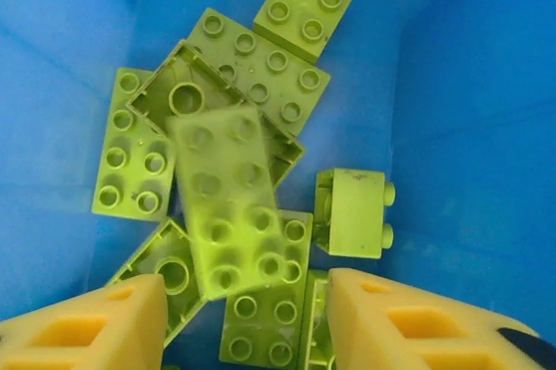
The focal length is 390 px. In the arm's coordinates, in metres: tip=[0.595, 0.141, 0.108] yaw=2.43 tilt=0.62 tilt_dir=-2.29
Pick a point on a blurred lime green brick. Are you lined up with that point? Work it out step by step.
Blurred lime green brick: at (226, 201)
Where the gripper would land, going straight down: (245, 270)
Gap right in the image ≈ -0.006 m
Gap up in the image ≈ 0.021 m
Image right, in the arm's axes = (cos(yaw), sin(yaw)) = (cos(2.43), sin(2.43)) = (-0.757, 0.653)
Image up, in the arm's axes = (-sin(yaw), cos(yaw)) = (-0.653, -0.757)
Move = gap right × image right + gap up × image up = -0.006 × (-0.757, 0.653) + 0.021 × (-0.653, -0.757) = (-0.009, -0.020) m
New position = tip + move = (0.595, 0.141) + (-0.009, -0.020) = (0.586, 0.121) m
Distance to move = √((-0.009)² + (-0.020)²) = 0.022 m
Lined up (within 0.02 m)? 0.022 ≥ 0.02, so no
